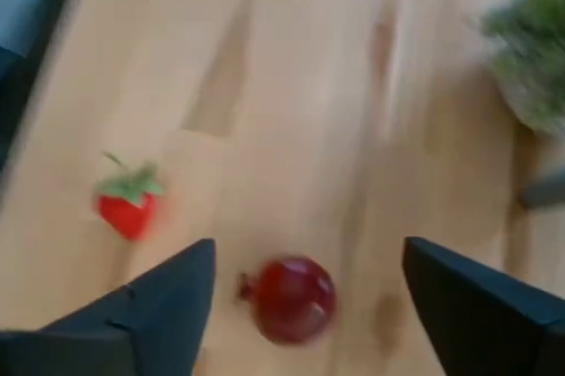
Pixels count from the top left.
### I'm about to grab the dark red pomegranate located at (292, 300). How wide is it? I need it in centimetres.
4.4 cm wide.

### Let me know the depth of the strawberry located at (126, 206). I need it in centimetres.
About 19.6 cm.

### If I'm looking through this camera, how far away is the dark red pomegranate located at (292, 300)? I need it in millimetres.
177 mm.

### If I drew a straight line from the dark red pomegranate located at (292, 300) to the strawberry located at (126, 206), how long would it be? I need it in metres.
It comes to 0.102 m.

